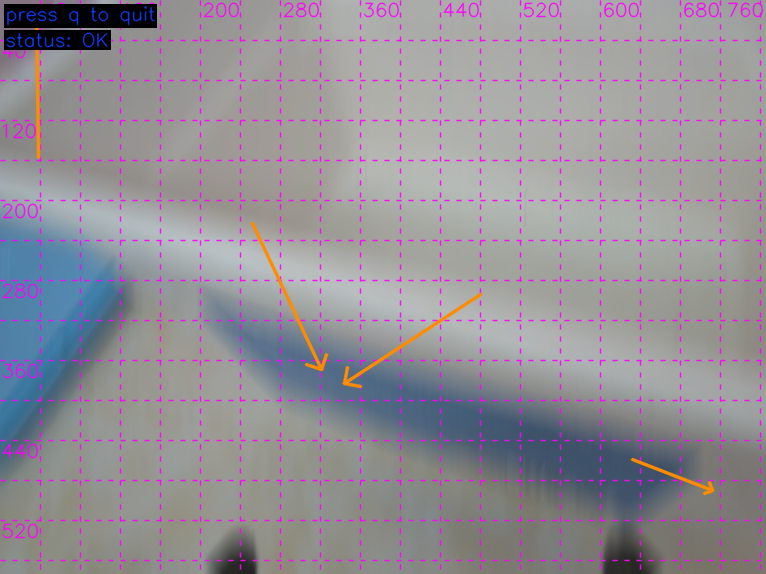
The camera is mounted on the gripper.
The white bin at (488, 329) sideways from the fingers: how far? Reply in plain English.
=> Maybe 15 millimetres to the right.
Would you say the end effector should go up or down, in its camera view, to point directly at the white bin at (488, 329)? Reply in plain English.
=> Move the hand up.
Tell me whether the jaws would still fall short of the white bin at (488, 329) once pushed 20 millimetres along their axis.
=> yes
